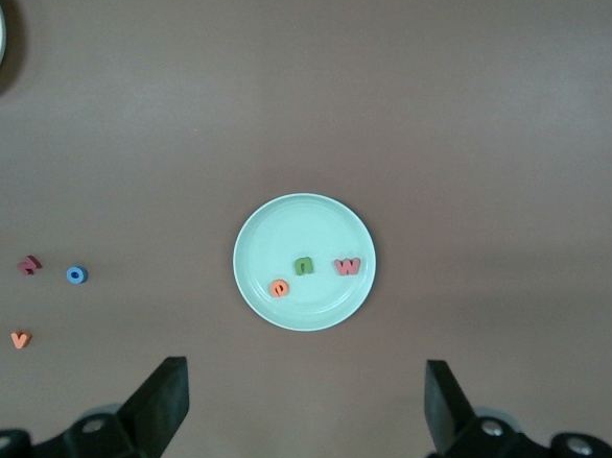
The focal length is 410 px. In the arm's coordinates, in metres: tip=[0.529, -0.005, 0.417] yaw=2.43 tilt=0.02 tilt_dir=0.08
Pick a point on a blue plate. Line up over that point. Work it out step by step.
Blue plate: at (300, 241)
Going straight down, the gripper lands at: (330, 225)
Offset right in the image ~ -0.044 m
Offset up in the image ~ -0.023 m
Image right, in the arm's axes = (cos(yaw), sin(yaw)) = (cos(2.43), sin(2.43)) = (-0.757, 0.653)
Image up, in the arm's axes = (-sin(yaw), cos(yaw)) = (-0.653, -0.757)
Move = offset right * image right + offset up * image up = -0.044 * (-0.757, 0.653) + (-0.023) * (-0.653, -0.757) = (0.048, -0.011) m
New position = tip + move = (0.529, -0.005) + (0.048, -0.011) = (0.577, -0.016) m
Distance to move = sqrt(0.048**2 + (-0.011)**2) = 0.049 m
Lined up to begin with (within 0.02 m)? 0.049 >= 0.02, so no
